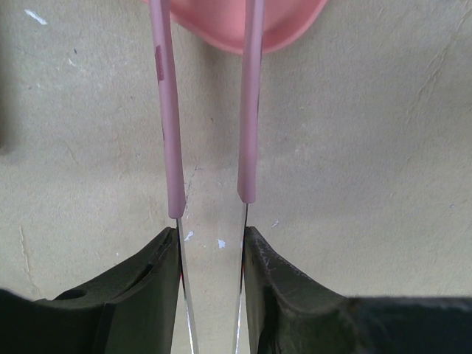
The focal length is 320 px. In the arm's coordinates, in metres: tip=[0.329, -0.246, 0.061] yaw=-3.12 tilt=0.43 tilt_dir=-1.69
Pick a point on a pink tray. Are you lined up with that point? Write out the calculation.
Pink tray: at (212, 18)
Spot straight below the gripper: (210, 192)
Gap right in the picture ≈ 0.002 m
Gap up in the picture ≈ 0.093 m
Picture right, in the arm's axes = (cos(yaw), sin(yaw)) = (cos(-3.12), sin(-3.12)) = (-1.000, -0.022)
Picture up, in the arm's axes = (-sin(yaw), cos(yaw)) = (0.022, -1.000)
Move = gap right · picture right + gap up · picture up = 0.002 · (-1.000, -0.022) + 0.093 · (0.022, -1.000) = (0.000, -0.093) m
Goal = tip + move = (0.329, -0.246) + (0.000, -0.093) = (0.329, -0.339) m
Length of the move = √(0.000² + (-0.093)²) = 0.093 m
Lined up (within 0.02 m)? 0.093 ≥ 0.02, so no
